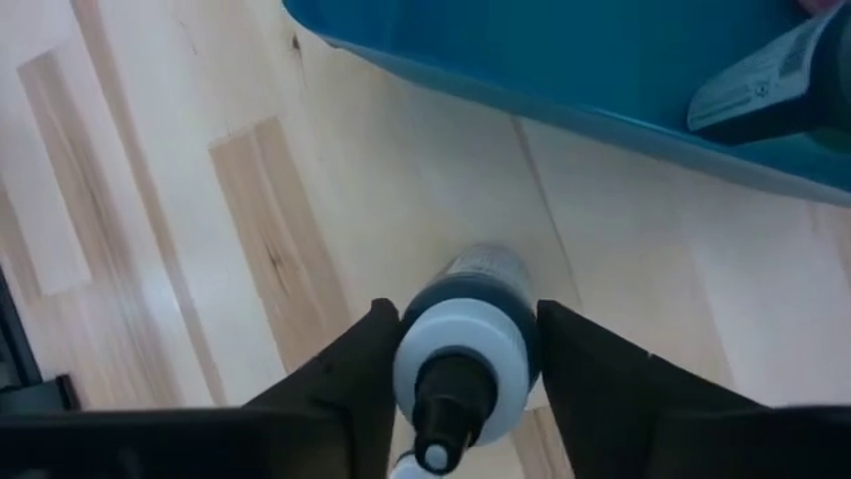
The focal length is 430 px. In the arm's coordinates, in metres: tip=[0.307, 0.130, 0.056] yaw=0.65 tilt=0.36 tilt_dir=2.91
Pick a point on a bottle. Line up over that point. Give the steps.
Bottle: pixel (466, 363)
Going straight down, the gripper lands at: (468, 315)
Offset right in the image ≈ 0.004 m
Offset up in the image ≈ -0.002 m
Image right, in the arm's axes = (cos(yaw), sin(yaw)) = (cos(0.65), sin(0.65)) = (0.796, 0.605)
Image up, in the arm's axes = (-sin(yaw), cos(yaw)) = (-0.605, 0.796)
Move = offset right × image right + offset up × image up = 0.004 × (0.796, 0.605) + (-0.002) × (-0.605, 0.796) = (0.004, 0.001) m
Goal = tip + move = (0.307, 0.130) + (0.004, 0.001) = (0.311, 0.131) m
Length of the move = √(0.004² + 0.001²) = 0.004 m
Lined up before moving (within 0.02 m)? 0.004 < 0.02, so yes
